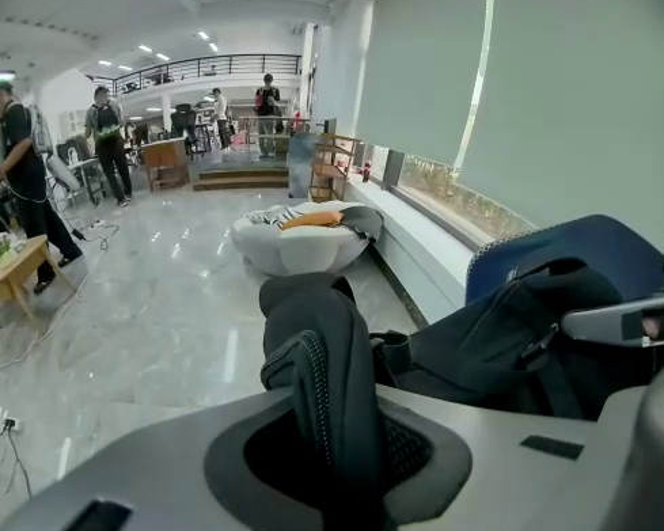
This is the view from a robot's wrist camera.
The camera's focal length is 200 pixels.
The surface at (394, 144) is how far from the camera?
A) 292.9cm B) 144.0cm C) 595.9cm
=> B)
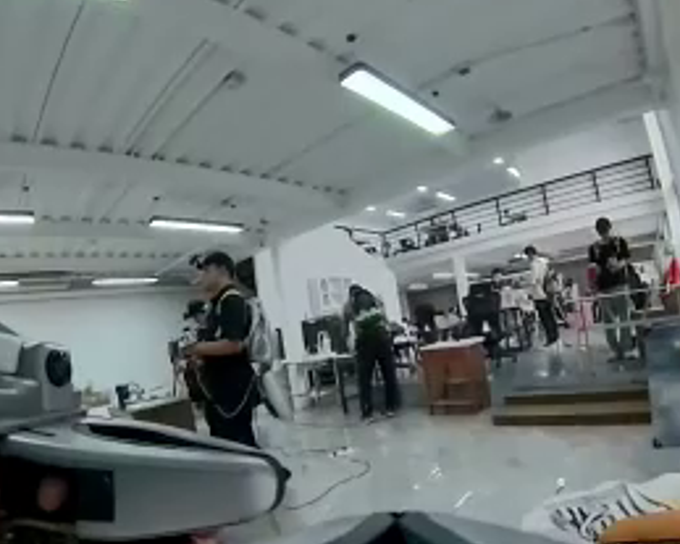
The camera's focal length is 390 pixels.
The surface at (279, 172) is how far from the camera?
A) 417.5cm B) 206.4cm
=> A)
